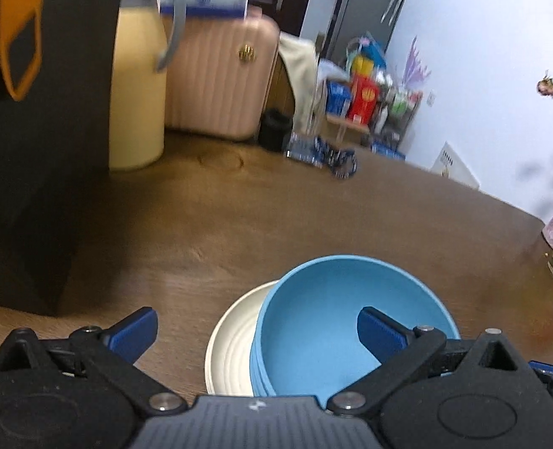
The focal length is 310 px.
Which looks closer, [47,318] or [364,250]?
[47,318]

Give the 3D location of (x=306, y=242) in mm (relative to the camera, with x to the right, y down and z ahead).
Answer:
(41, 25, 431)

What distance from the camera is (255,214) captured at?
1.473 ft

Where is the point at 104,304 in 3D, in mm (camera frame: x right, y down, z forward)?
(-180, 83, 286)

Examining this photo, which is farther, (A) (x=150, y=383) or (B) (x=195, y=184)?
(B) (x=195, y=184)

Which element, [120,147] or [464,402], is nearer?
[464,402]

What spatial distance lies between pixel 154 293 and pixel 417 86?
2.32 meters

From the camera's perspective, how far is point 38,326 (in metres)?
0.24

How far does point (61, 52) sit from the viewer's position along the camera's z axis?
0.633ft

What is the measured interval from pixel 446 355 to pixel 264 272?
11.88 inches

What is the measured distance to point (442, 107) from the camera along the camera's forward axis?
1.64m

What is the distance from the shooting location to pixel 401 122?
82.74 inches

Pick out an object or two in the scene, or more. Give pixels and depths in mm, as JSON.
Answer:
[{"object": "lanyard", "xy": [340, 158], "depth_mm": 612}, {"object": "blue bowl", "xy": [344, 322], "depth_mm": 246}, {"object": "pink suitcase", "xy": [218, 74], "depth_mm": 492}, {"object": "yellow canister", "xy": [138, 91], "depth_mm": 384}, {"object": "black paper bag", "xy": [8, 142], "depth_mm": 157}, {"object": "cream plate", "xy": [235, 331], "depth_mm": 283}]

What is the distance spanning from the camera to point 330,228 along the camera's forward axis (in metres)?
0.47

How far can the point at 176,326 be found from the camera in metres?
0.29

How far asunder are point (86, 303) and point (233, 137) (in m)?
0.40

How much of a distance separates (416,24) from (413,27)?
45 mm

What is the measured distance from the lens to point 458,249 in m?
0.52
